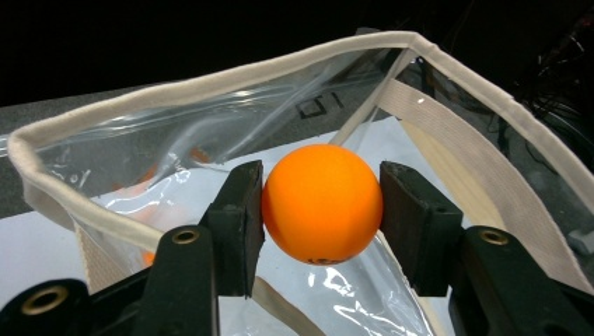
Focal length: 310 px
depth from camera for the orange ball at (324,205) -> 3.4 inches
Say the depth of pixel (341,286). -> 11.5 inches
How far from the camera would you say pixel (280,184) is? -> 3.7 inches
